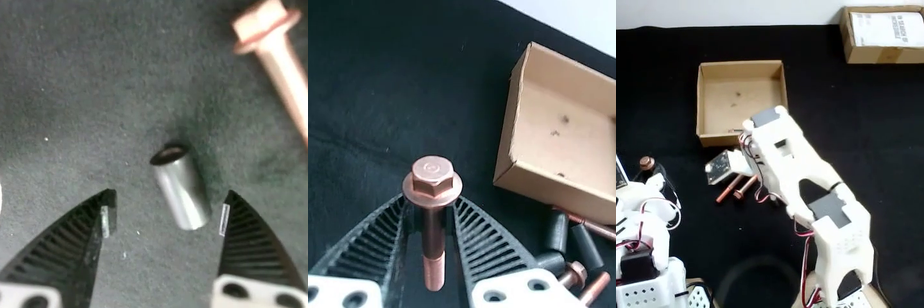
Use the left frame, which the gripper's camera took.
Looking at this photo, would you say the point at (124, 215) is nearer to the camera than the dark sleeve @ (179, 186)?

nope

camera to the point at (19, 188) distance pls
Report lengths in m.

0.192

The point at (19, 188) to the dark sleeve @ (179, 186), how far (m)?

0.106

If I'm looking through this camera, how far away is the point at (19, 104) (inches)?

6.2

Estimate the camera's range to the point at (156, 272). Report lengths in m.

0.201

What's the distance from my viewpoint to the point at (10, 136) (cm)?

17.0

